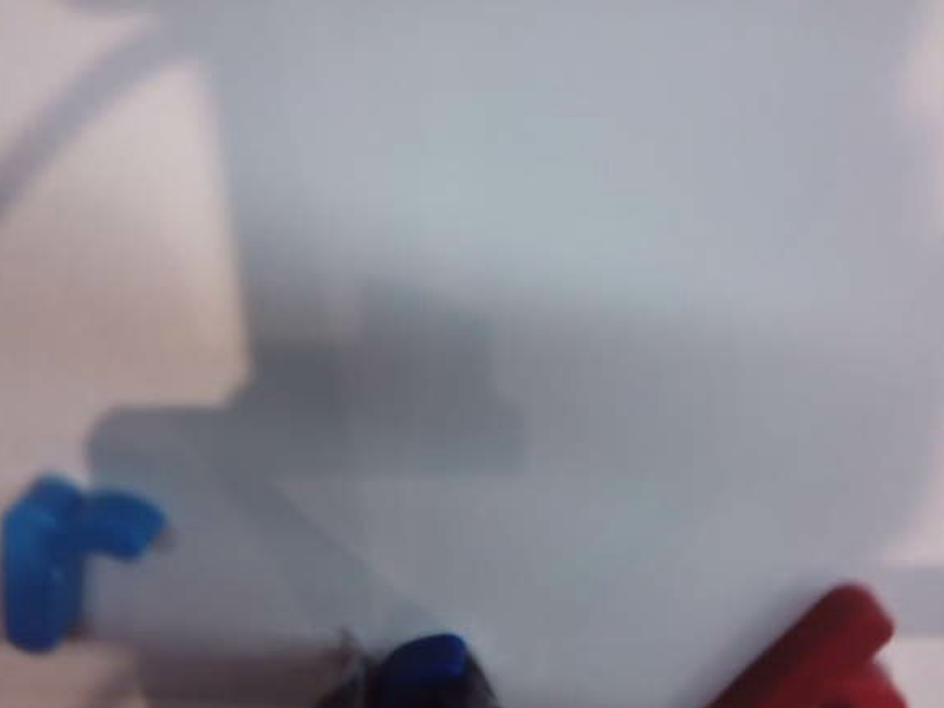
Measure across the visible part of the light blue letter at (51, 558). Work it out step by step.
Actual size: about 2.0 cm
Edges: (2, 612), (114, 489)
Apparent size = sqrt((114 - 2)^2 + (612 - 489)^2) = 166 px
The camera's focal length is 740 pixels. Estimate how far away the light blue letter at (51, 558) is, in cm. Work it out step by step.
Distance from the camera = focal length * actual size / apparent size = 740 * 2.0 / 166 = 8.9 cm
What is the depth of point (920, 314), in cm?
7.8
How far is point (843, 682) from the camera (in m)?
0.095
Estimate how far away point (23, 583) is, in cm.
8.5
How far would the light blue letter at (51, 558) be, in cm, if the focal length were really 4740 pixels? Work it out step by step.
Distance from the camera = focal length * actual size / apparent size = 4740 * 2.0 / 166 = 57.1 cm
